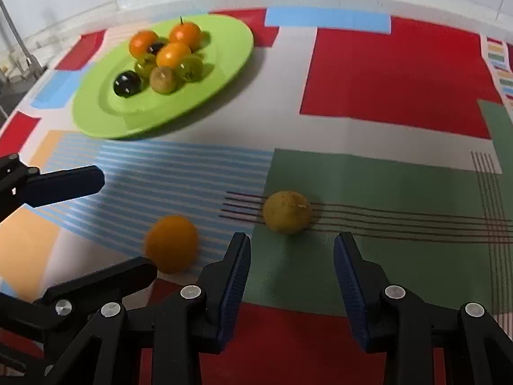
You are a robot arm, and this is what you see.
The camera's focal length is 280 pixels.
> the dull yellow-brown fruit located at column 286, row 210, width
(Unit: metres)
0.027 metres
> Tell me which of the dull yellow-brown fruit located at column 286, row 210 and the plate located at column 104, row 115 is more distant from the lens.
The plate is farther.
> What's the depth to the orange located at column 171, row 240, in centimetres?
Estimated at 13.7 centimetres.
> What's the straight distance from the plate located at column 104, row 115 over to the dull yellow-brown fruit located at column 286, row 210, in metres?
roughly 0.212 metres
